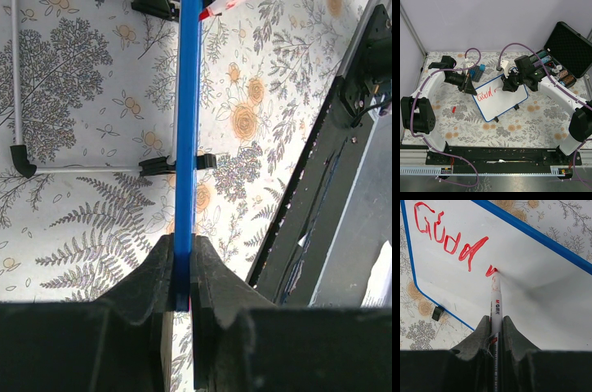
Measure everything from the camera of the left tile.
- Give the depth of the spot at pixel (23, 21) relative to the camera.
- I'd estimate 25.4 centimetres.
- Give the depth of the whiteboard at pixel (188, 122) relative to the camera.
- I'd estimate 11.4 centimetres.
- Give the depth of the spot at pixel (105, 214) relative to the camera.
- I'd estimate 30.2 centimetres.
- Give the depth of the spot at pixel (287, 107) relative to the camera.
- I'd estimate 45.0 centimetres.
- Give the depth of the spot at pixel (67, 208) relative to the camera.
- I'd estimate 28.1 centimetres.
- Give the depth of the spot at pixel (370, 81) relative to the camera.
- I'd estimate 56.1 centimetres.
